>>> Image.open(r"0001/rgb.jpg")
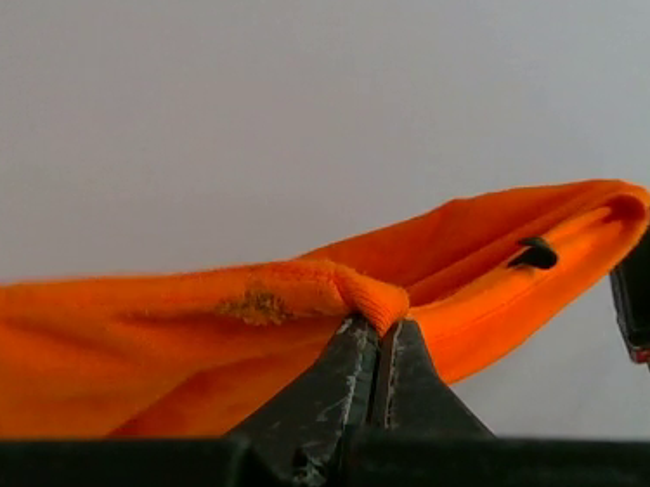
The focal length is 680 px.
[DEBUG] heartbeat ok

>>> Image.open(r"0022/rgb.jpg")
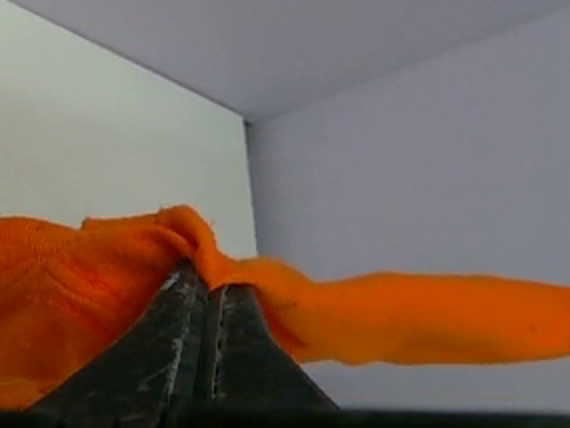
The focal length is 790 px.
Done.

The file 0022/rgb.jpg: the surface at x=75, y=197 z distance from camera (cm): 81.3
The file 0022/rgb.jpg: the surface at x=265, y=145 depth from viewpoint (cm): 116.7
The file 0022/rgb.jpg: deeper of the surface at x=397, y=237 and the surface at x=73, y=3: surface at x=397, y=237
